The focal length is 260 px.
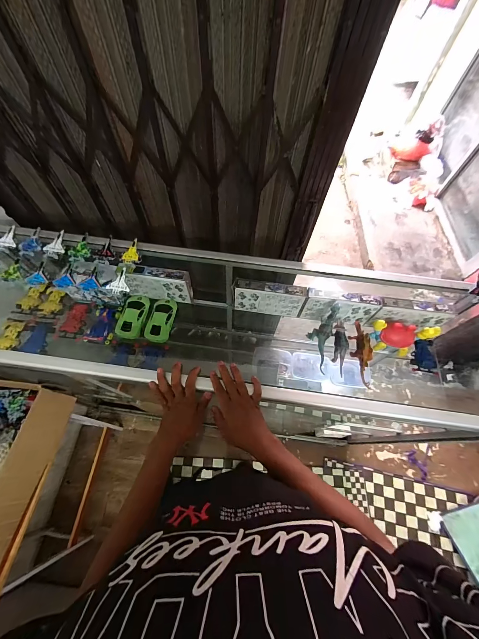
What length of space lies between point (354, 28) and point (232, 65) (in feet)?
0.878

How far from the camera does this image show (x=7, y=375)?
939mm

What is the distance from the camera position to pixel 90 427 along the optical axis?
1499 mm

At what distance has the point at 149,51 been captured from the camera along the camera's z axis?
0.545 metres

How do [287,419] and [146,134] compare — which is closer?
[146,134]

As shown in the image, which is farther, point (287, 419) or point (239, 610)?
point (287, 419)

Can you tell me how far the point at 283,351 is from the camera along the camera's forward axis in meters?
1.295

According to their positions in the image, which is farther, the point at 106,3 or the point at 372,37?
the point at 106,3

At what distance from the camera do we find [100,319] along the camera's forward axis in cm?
88.6

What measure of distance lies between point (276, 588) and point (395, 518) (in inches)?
65.27

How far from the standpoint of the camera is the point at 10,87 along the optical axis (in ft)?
2.100

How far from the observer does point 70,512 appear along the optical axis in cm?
134.9

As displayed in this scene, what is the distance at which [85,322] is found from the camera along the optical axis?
0.880 metres

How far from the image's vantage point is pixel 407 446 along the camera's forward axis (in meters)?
1.525

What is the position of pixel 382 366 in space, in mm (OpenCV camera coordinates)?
(982, 324, 1770)

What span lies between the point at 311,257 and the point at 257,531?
2.394 metres

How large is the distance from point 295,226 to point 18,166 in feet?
2.954

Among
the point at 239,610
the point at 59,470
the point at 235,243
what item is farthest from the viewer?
the point at 59,470

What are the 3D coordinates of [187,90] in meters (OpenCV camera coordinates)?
(-0.133, -0.586, 0.663)

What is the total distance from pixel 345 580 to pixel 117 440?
5.234ft

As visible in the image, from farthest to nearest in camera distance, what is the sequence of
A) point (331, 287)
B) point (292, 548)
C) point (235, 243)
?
point (331, 287) > point (235, 243) > point (292, 548)

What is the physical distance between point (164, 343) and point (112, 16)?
31.26 inches

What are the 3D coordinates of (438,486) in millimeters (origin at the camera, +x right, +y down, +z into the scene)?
(1130, 950, 1469)
